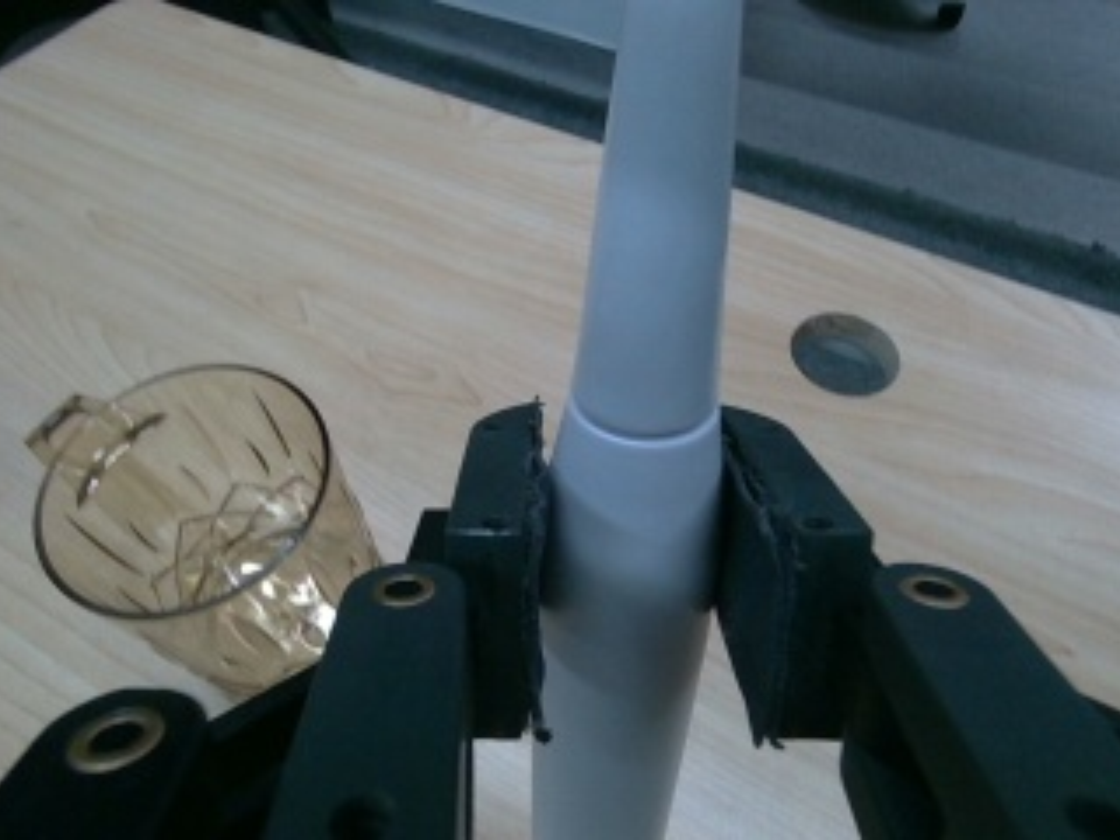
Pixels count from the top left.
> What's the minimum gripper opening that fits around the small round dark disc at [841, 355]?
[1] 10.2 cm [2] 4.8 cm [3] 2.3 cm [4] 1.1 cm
2
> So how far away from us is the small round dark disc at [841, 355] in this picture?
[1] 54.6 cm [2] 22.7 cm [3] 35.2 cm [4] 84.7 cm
3
